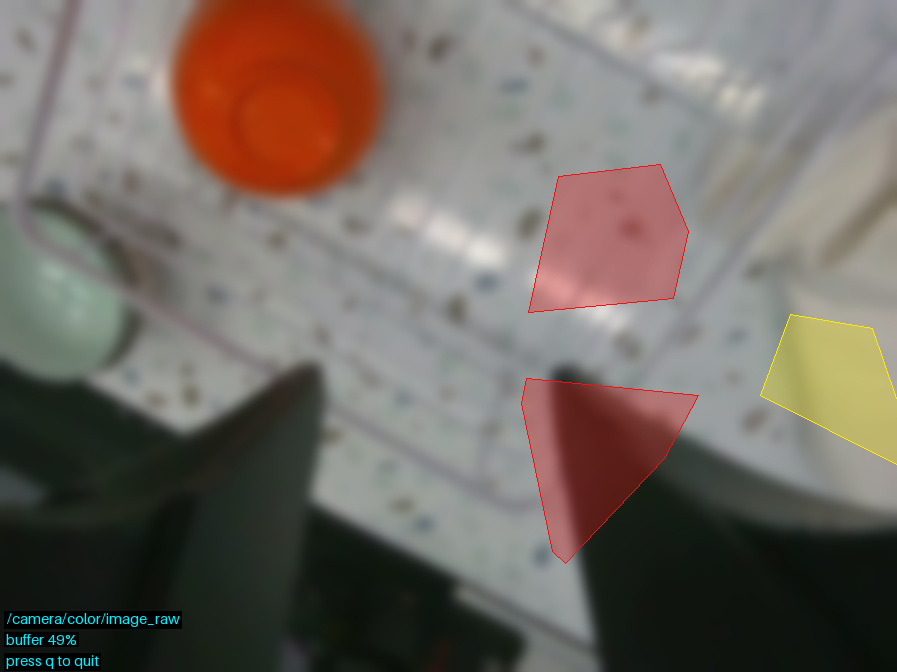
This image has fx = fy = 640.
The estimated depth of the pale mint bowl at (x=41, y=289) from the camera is 39.9 cm.
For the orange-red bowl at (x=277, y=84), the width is 10.7 cm.
